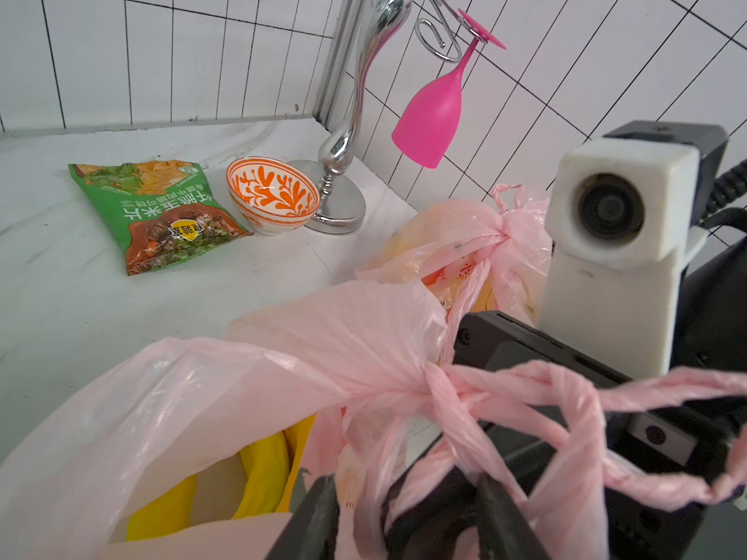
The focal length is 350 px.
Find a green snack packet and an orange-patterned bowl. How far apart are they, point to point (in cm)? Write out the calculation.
Green snack packet: pixel (163, 216), depth ~ 37.7 cm
Orange-patterned bowl: pixel (278, 198), depth ~ 49.7 cm
Difference in the image plane ~ 9.6 cm
Depth difference = 49.7 - 37.7 = 12.0 cm
Distance = sqrt(difference in the image plane**2 + depth difference**2) = sqrt(9.6**2 + 12.0**2) = 15.4 cm
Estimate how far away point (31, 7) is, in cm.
37.2
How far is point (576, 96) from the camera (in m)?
0.542
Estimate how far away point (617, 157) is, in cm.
9.5
